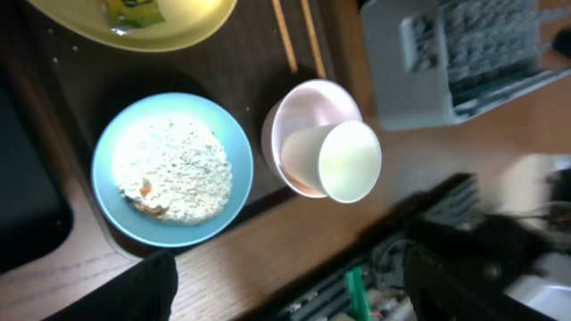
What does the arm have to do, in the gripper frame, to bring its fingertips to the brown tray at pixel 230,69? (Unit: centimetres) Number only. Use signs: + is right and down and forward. (-5.6, -2.7, 22.7)
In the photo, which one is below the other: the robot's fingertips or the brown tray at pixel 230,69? the robot's fingertips
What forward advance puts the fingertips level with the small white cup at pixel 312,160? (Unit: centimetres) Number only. 15.8
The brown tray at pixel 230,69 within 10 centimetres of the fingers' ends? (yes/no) no
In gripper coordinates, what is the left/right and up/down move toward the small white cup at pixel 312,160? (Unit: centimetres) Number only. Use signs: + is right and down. (2.2, 3.9)
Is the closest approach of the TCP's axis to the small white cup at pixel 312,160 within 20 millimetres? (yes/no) no
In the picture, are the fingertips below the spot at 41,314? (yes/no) no
